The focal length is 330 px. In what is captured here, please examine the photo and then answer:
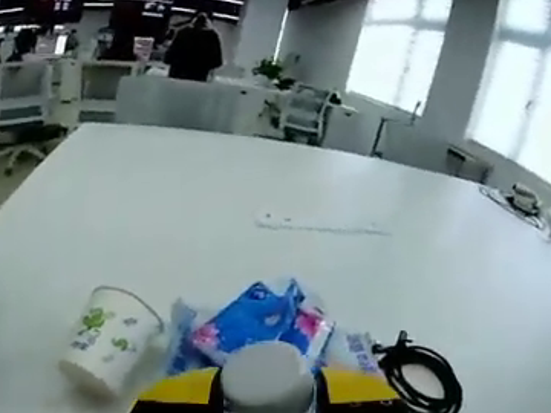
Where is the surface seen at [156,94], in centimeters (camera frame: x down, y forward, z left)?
(-39.7, 102.6, 40.8)

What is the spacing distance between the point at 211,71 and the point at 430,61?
2337 millimetres

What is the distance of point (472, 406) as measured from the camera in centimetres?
26.2

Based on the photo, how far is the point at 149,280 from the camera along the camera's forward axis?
351mm

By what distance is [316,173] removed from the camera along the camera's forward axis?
0.871 metres

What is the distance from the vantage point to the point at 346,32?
4.540 m

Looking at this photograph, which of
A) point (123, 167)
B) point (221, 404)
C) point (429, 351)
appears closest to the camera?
point (221, 404)

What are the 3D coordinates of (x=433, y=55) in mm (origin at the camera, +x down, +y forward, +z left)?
(-1687, 2982, -1737)

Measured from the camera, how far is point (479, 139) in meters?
2.468

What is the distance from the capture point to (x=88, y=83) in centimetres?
188.5

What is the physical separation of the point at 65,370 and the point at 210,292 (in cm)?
19.7

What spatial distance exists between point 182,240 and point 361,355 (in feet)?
0.931

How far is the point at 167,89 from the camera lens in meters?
1.037

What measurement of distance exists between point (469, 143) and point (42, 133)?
391.9 cm

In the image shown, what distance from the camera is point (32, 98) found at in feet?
6.416

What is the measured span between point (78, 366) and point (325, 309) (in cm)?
28.2

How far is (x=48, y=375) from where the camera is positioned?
0.200 metres

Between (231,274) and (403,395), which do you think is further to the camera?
(231,274)

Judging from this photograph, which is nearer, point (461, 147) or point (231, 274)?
point (231, 274)

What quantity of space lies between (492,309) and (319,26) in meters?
6.009

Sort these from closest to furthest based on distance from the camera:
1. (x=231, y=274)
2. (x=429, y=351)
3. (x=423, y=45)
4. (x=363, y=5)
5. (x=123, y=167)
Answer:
(x=429, y=351) → (x=231, y=274) → (x=123, y=167) → (x=423, y=45) → (x=363, y=5)

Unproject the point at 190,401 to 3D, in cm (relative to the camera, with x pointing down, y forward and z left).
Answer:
(5.7, 8.1, 2.5)

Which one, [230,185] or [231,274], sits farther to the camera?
[230,185]
